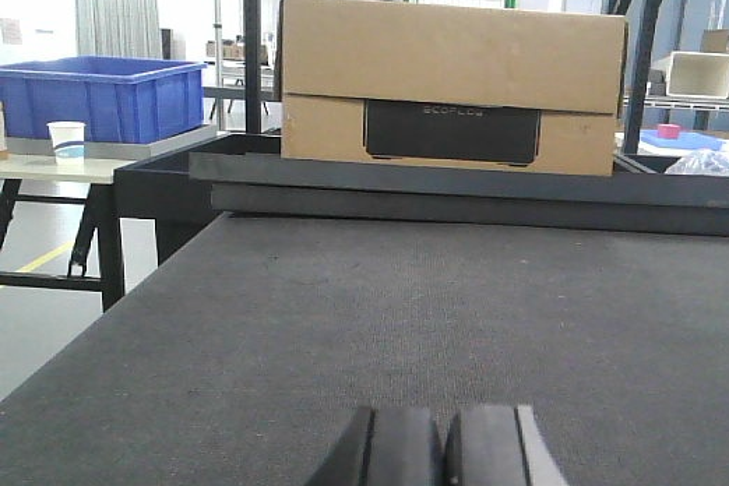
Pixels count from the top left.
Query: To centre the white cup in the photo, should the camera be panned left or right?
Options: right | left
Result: left
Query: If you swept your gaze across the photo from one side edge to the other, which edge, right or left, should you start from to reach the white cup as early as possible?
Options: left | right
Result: left
